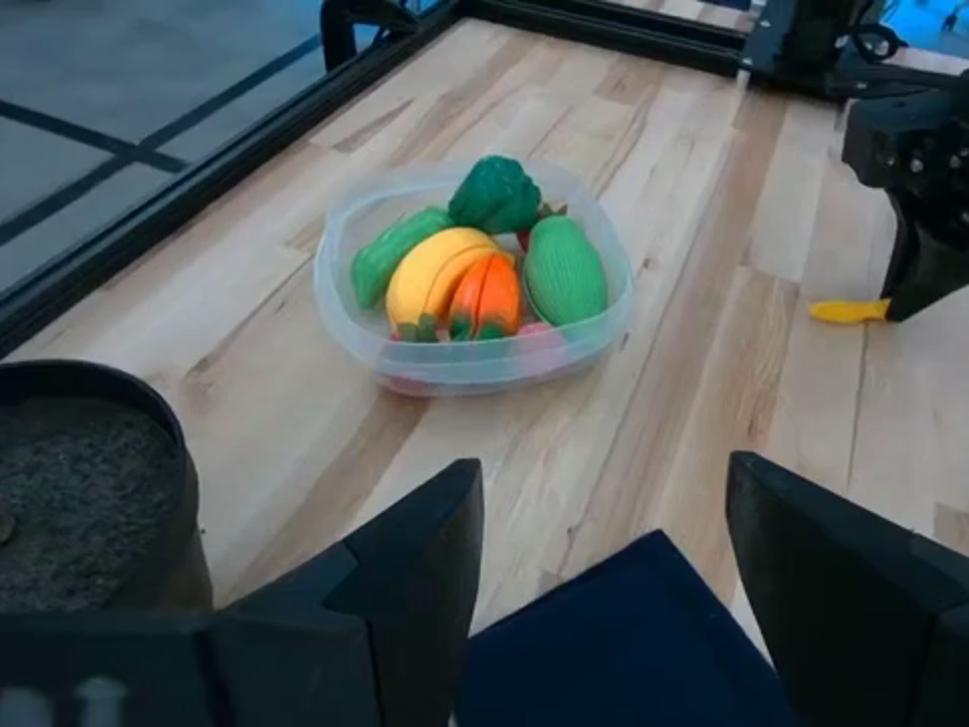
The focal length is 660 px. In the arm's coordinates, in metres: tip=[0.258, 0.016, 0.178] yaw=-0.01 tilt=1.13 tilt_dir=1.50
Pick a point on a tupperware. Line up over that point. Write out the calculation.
Tupperware: pixel (477, 293)
Spot straight below the gripper: below the picture
Gap right in the picture: about -0.029 m
Gap up in the picture: about 0.215 m
Picture right, in the arm's axes = (cos(yaw), sin(yaw)) = (cos(-0.01), sin(-0.01)) = (1.000, -0.010)
Picture up, in the arm's axes = (-sin(yaw), cos(yaw)) = (0.010, 1.000)
Move = gap right * picture right + gap up * picture up = -0.029 * (1.000, -0.010) + 0.215 * (0.010, 1.000) = (-0.027, 0.215) m
Target = tip + move = (0.258, 0.016) + (-0.027, 0.215) = (0.231, 0.231) m
Distance to move = sqrt((-0.027)^2 + 0.215^2) = 0.217 m
Lined up already (within 0.02 m)? 0.217 >= 0.02, so no
